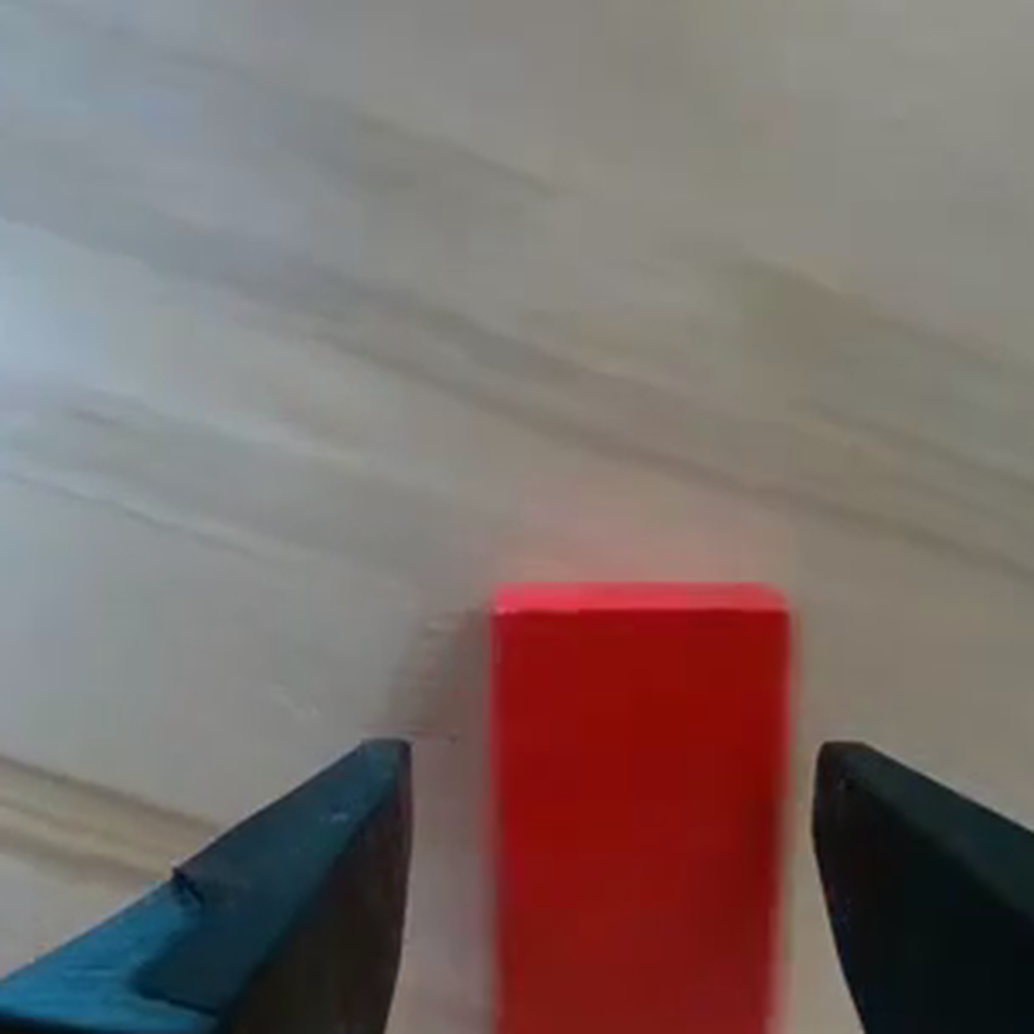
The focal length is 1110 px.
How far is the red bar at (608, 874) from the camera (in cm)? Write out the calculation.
Real size ≈ 3.0 cm
Endpoints: (494, 874), (780, 874)
Size in pixels = 780 - 494 = 286 px
Distance = focal length · real size / size in pixels = 1110 · 3.0 / 286 = 11.6 cm
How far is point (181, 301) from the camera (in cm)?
12.0
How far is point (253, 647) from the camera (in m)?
0.13
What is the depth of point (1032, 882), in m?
0.07
